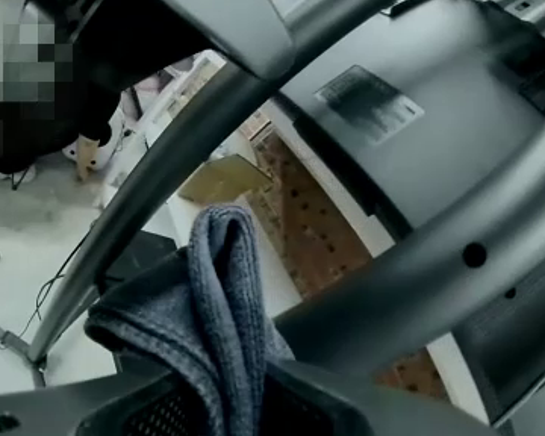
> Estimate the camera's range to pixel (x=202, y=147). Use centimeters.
21.8 centimeters
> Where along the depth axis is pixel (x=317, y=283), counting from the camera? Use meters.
1.122 meters
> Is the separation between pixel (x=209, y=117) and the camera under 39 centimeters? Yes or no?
yes
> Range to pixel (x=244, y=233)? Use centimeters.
7.9 centimeters
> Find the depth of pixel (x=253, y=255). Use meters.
0.079 meters
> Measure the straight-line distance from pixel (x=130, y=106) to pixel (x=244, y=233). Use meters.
3.416 meters
